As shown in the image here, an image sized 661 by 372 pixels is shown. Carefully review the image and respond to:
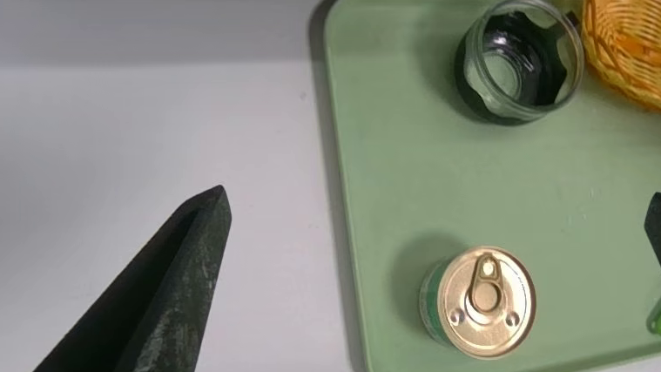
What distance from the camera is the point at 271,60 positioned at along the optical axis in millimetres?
360

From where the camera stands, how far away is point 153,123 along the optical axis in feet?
1.109

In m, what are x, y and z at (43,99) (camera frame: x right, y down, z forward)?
(-0.156, -0.046, 0.329)

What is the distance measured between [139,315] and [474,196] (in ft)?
1.012

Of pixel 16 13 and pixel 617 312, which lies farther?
pixel 617 312

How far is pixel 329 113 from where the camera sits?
0.361 metres

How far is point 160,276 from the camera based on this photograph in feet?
0.313

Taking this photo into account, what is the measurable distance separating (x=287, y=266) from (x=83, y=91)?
15.0 centimetres

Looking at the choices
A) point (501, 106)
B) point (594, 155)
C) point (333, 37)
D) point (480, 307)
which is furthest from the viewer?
point (594, 155)

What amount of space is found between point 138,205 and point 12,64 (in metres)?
0.100

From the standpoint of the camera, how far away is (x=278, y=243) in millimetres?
339

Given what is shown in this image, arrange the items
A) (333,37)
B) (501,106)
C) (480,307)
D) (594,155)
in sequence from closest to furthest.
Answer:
(480,307)
(501,106)
(333,37)
(594,155)

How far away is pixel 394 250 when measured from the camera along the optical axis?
13.79 inches

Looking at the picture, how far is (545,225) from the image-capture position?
376 mm

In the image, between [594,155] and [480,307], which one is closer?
[480,307]

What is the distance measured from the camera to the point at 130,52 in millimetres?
344

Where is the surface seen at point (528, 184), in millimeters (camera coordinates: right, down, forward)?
(138, -1, 379)

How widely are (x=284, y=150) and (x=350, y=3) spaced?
0.351 ft

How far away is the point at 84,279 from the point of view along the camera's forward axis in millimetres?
315

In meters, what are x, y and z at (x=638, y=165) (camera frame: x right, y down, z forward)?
(0.233, -0.016, 0.403)

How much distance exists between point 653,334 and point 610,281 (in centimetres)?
5.2

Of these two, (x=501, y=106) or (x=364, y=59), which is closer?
(x=501, y=106)

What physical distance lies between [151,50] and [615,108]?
326 millimetres
